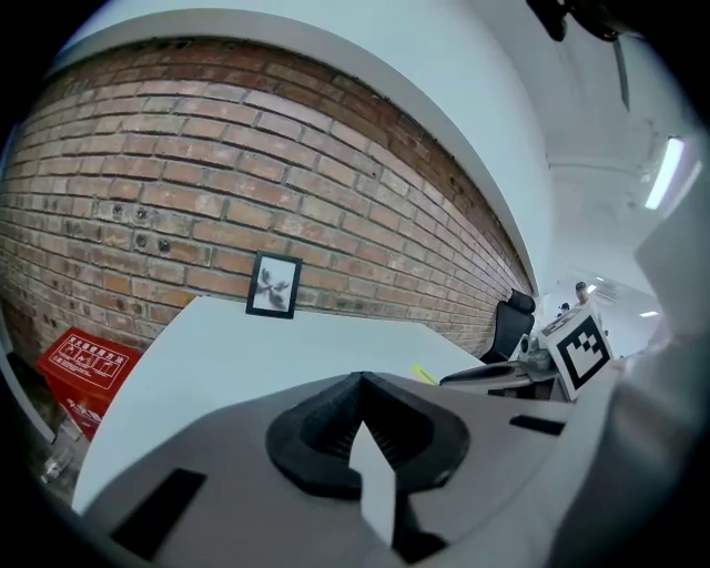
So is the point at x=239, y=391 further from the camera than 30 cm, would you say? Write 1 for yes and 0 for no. 0
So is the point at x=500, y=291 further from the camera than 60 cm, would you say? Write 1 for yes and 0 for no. 1
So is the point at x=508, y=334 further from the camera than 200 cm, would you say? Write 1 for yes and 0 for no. 0
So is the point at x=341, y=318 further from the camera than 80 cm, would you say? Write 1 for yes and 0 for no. 0
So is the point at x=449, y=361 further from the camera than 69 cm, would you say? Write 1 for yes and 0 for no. 0
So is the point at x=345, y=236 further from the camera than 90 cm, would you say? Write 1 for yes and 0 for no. 0
